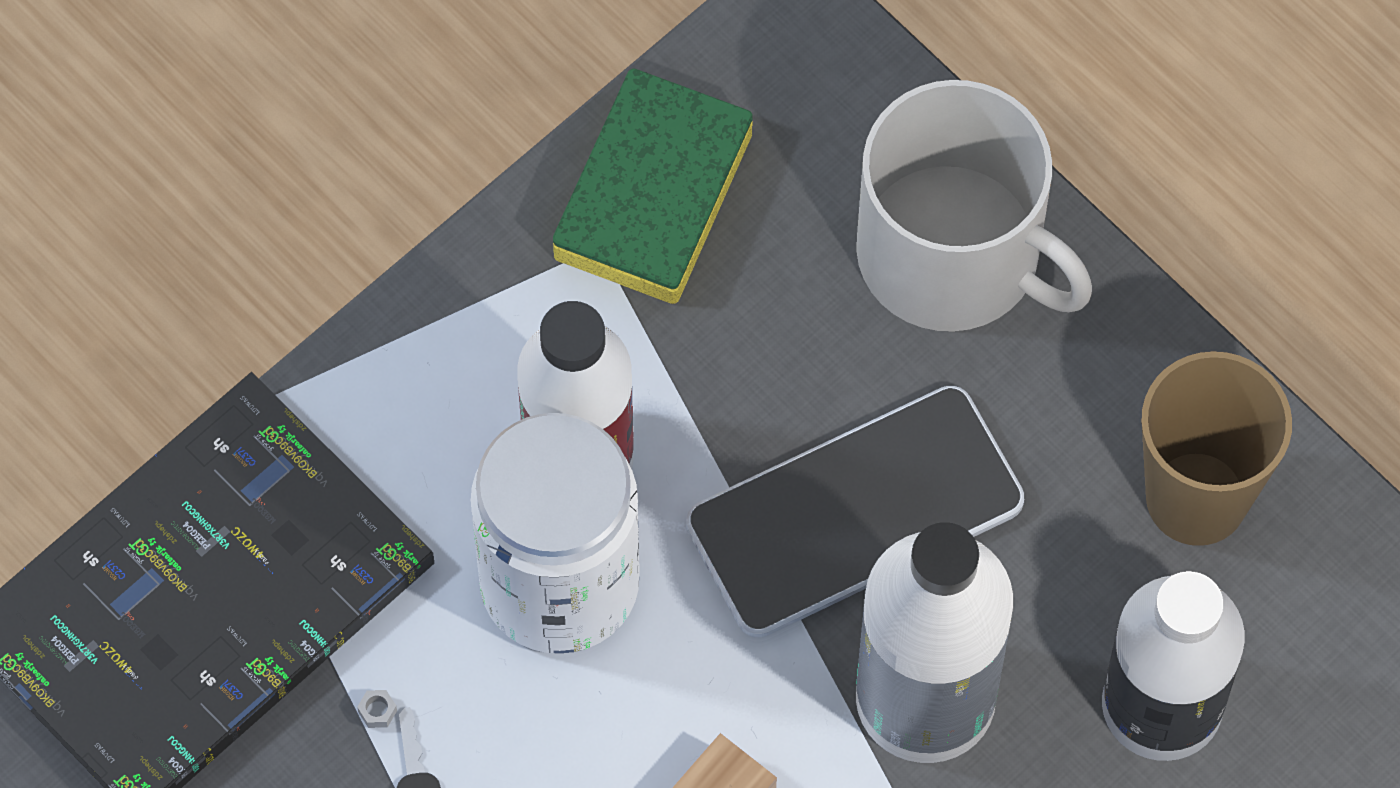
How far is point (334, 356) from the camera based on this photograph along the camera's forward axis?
2.480m

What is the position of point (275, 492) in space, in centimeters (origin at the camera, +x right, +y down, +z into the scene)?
(-20.5, 4.7, 243.5)

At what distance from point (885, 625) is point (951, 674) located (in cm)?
3.9

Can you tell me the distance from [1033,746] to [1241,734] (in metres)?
0.099

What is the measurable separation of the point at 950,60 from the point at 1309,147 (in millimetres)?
236

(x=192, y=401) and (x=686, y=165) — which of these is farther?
(x=192, y=401)

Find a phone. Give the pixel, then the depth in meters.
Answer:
[850,508], 2.441 meters

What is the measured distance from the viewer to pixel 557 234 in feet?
8.132

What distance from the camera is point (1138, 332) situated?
2.487 m

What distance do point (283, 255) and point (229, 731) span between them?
0.843 metres

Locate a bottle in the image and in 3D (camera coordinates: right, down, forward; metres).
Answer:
(1172,666), at (0.215, 0.124, 2.303)

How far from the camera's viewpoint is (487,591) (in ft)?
7.837

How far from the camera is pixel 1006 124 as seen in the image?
8.039 ft

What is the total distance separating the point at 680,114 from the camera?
250.3 centimetres

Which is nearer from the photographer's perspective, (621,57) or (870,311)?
(870,311)

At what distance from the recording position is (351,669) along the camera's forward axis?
241.8cm

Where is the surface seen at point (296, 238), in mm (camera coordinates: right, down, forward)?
(-256, -98, 3200)

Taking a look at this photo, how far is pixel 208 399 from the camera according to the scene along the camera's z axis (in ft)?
10.360
